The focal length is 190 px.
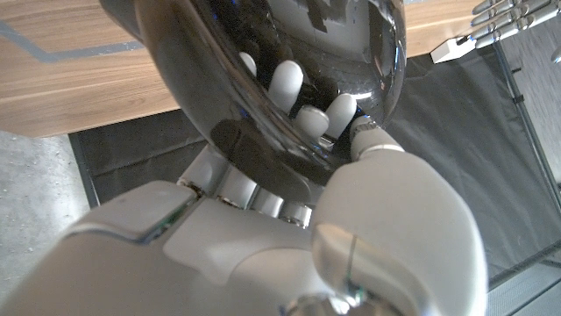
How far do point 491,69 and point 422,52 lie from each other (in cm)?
36.5

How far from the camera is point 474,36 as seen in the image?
37.5cm

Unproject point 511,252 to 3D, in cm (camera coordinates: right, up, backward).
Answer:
(86.9, -30.8, -74.4)

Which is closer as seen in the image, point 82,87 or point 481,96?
point 82,87

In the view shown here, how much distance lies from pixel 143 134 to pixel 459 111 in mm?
1154

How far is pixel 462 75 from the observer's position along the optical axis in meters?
0.82

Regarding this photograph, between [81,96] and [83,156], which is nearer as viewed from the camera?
[81,96]

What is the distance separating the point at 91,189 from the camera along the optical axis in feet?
1.78

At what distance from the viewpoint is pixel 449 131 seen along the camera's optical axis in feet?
2.52

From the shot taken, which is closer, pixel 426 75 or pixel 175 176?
pixel 175 176

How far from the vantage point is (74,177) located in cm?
53.9

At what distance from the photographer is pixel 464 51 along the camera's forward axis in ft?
2.55

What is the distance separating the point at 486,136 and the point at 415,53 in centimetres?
43.2

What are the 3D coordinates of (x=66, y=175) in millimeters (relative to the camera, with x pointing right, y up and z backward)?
(-599, -26, -536)

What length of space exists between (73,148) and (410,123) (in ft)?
3.57

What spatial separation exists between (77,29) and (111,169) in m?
0.39

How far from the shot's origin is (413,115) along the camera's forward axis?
74.5 centimetres

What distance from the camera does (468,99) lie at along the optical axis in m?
0.81

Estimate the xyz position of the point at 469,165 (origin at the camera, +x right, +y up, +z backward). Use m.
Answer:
(0.728, -0.002, -0.764)

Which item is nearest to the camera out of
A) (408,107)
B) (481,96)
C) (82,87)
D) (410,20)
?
(82,87)

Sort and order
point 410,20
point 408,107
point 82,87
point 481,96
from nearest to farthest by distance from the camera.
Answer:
point 82,87 < point 410,20 < point 408,107 < point 481,96

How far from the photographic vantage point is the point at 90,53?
0.32 meters

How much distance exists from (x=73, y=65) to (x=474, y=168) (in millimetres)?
1205
